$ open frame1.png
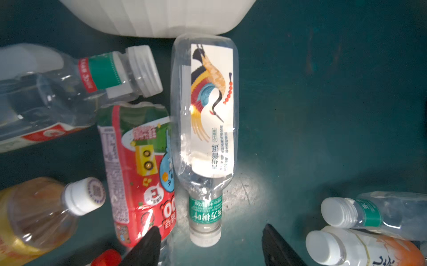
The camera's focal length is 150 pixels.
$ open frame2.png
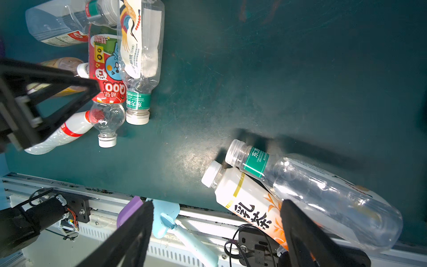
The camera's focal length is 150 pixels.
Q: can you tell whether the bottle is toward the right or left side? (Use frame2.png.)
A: left
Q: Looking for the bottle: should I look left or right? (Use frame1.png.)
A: right
